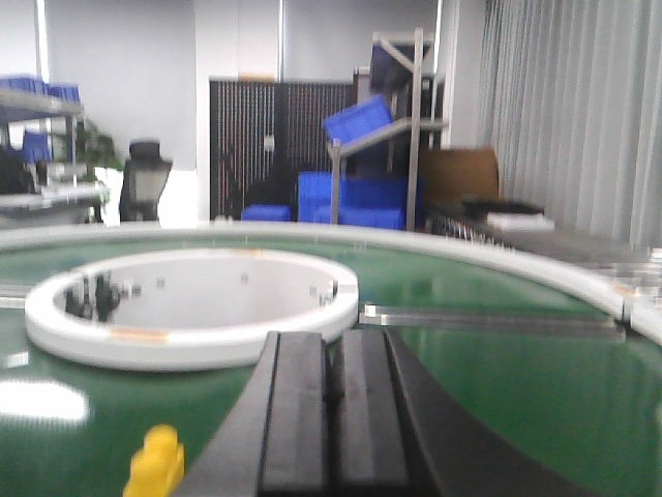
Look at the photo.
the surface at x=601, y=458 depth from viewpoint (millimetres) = 506
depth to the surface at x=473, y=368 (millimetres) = 705
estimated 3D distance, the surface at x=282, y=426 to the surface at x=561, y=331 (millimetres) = 879
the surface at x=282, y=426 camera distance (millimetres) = 85
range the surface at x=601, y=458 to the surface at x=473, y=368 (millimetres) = 214
